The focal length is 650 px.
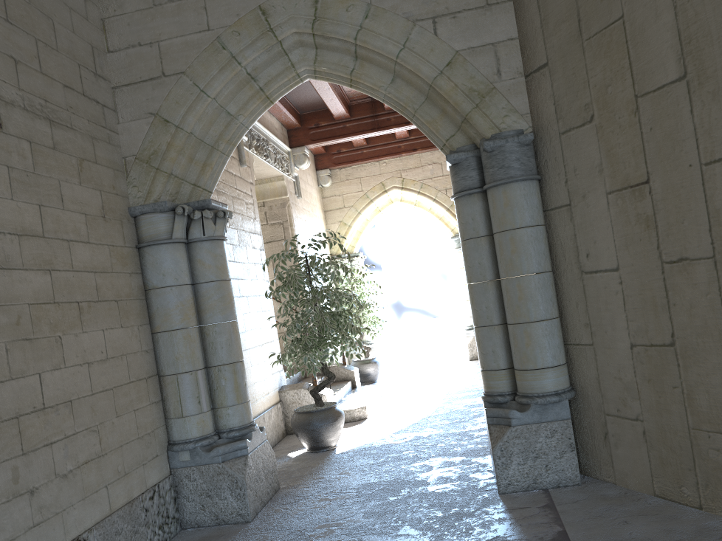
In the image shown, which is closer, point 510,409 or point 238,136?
point 510,409

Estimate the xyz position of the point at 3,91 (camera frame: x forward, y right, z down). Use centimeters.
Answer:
(263, -141, -71)

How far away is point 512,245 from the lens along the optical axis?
10.6 ft

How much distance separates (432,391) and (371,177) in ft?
11.8

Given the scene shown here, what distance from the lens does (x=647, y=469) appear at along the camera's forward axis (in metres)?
2.87

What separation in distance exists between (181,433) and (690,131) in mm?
2749

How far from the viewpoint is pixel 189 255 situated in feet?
11.9

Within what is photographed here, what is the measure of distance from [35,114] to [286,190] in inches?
176

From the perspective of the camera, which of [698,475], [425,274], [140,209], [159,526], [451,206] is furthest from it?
[425,274]

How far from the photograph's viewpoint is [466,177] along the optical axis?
3413 mm

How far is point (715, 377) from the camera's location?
97.5 inches

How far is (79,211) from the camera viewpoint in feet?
9.91

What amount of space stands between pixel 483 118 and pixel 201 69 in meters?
1.49

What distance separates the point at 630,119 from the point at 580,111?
1.01 feet

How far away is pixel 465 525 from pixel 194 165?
2.33m

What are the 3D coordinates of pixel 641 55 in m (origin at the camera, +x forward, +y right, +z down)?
(2.64, 1.12, -0.85)

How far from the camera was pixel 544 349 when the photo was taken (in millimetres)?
3174

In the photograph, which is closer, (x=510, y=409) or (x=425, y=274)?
(x=510, y=409)

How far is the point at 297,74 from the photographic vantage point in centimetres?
361

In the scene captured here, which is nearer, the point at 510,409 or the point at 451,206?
the point at 510,409

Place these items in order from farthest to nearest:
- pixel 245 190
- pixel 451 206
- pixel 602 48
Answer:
1. pixel 451 206
2. pixel 245 190
3. pixel 602 48

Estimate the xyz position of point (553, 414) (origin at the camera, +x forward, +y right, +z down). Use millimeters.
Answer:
(3162, 940, 703)

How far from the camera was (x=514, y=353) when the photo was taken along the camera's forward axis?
3.27 metres
